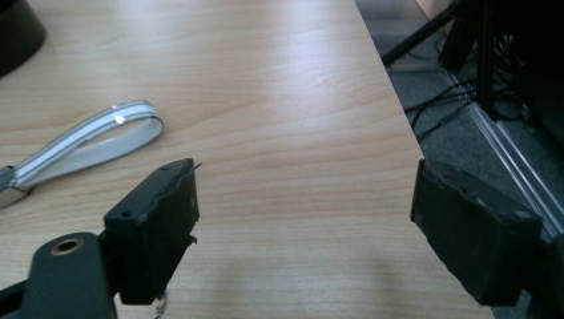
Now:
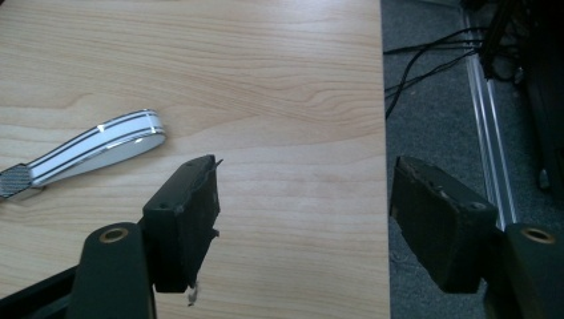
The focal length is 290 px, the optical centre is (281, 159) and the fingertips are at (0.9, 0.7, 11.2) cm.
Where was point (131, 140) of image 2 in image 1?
[121, 131]
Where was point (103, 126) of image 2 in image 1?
[90, 120]
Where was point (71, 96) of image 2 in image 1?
[71, 115]
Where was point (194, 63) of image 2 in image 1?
[192, 74]
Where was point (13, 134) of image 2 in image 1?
[10, 152]
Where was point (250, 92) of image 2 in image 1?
[248, 86]
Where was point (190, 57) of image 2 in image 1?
[188, 71]
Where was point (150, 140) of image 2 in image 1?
[146, 133]
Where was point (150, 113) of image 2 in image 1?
[143, 103]
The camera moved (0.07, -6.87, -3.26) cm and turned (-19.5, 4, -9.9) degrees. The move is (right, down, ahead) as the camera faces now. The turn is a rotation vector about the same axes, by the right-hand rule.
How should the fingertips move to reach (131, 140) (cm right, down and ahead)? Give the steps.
Same point in image 1: (121, 131)
Lens distortion: small
With the camera's turn undone = (121, 131) rotated by (19.5, -4, 9.9) degrees = (90, -15)
Parallax in y = -15 - 140 = -155 px
Pixels from centre = -15 - 159 = -174 px
Depth = (focal length * move down - pixels from centre * move ahead) / parallax = (290 * (-6.87) - (-174) * (-3.26)) / (-155) = (-1992.3 - 567.24) / (-155) = -2559.54 / (-155) = 16.5 cm
Right of the camera = (x - centre x) * depth / focal length = (131 - 281) * 16.5 / 290 = -8.5 cm
Down from the camera = (y - centre y) * depth / focal length = (140 - 159) * 16.5 / 290 = -1.1 cm
Offset = (right, down, depth) - fingertips = (-8.5, -1.1, 16.5) - (0.9, 0.7, 11.2) = (-9.4, -1.8, 5.3) cm
Would the fingertips close on that exact spot? no
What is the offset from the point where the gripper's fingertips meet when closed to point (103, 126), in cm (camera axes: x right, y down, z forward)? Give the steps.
Same point in image 1: (90, 120)
Lens distortion: small
With the camera's turn undone = (90, 120) rotated by (19.5, -4, 9.9) degrees = (50, -38)
Parallax in y = -38 - 126 = -164 px
Pixels from centre = -38 - 159 = -197 px
Depth = (focal length * move down - pixels from centre * move ahead) / parallax = (290 * (-6.87) - (-197) * (-3.26)) / (-164) = (-1992.3 - 642.22) / (-164) = -2634.52 / (-164) = 16.1 cm
Right of the camera = (x - centre x) * depth / focal length = (103 - 281) * 16.1 / 290 = -9.9 cm
Down from the camera = (y - centre y) * depth / focal length = (126 - 159) * 16.1 / 290 = -1.8 cm
Offset = (right, down, depth) - fingertips = (-9.9, -1.8, 16.1) - (0.9, 0.7, 11.2) = (-10.8, -2.5, 4.9) cm
Would the fingertips close on that exact spot? no
